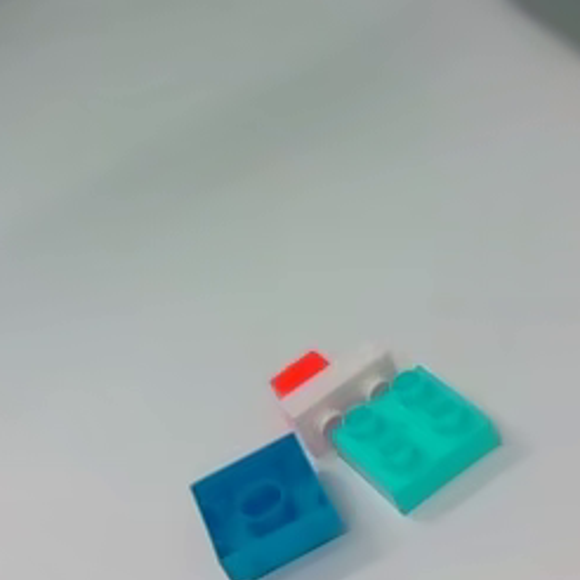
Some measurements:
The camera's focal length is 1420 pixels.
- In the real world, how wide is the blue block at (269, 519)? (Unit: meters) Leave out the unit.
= 0.032
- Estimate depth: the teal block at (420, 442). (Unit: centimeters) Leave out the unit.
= 35.9
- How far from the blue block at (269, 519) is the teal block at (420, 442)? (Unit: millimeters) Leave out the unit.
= 43
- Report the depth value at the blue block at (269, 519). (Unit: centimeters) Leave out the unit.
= 35.7
